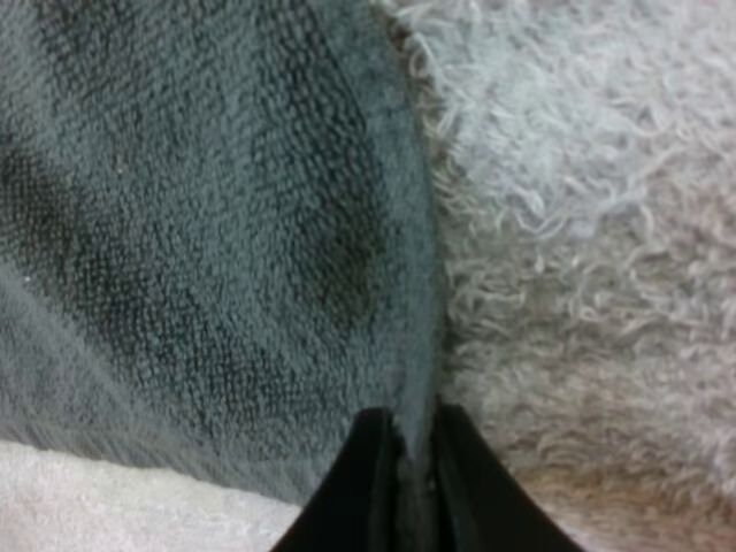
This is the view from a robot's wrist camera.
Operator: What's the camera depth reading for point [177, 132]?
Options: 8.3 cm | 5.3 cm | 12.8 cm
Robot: 12.8 cm
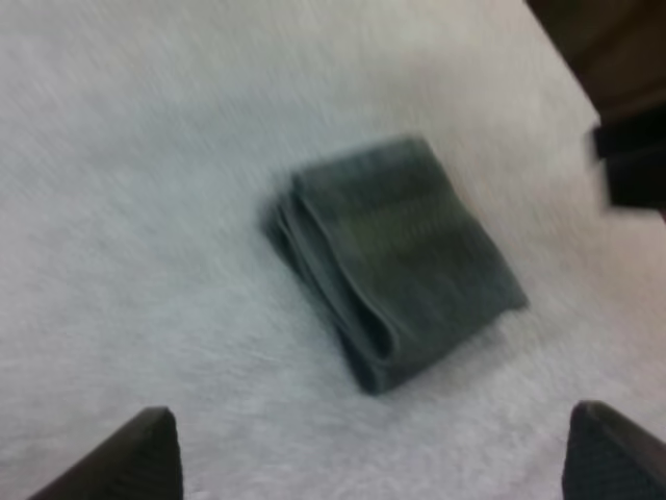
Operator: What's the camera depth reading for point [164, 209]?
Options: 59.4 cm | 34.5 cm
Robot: 34.5 cm
